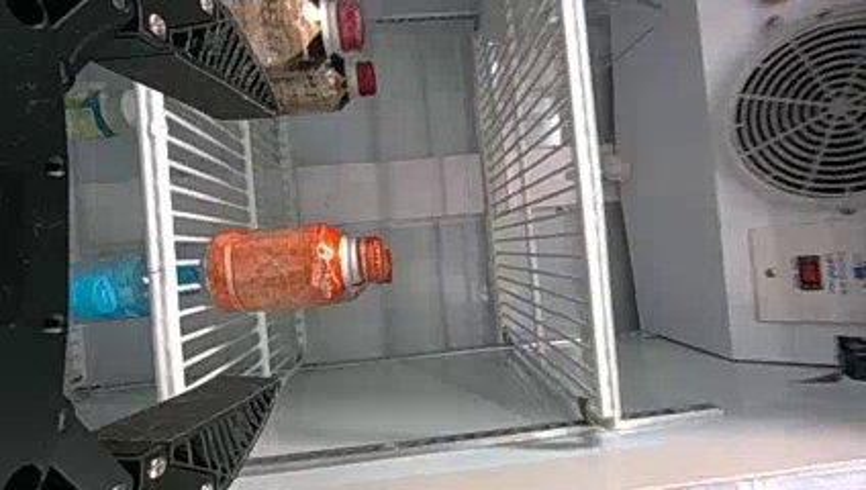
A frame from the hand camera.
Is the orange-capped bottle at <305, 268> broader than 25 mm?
yes

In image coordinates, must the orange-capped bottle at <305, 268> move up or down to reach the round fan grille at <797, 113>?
up

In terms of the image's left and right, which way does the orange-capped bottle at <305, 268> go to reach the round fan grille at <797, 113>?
right

